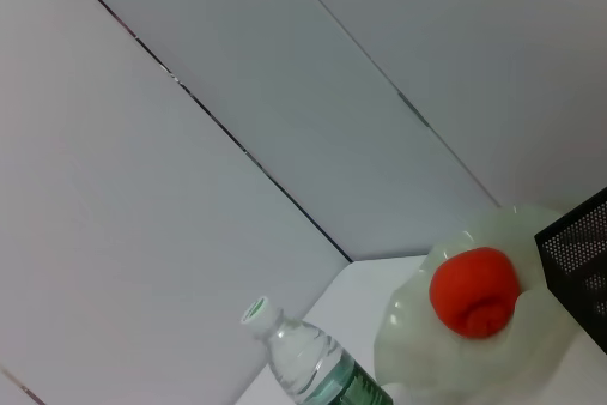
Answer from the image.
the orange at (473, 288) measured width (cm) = 8.3
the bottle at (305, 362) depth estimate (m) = 0.616
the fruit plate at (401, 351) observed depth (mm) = 691
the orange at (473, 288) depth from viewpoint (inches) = 26.2
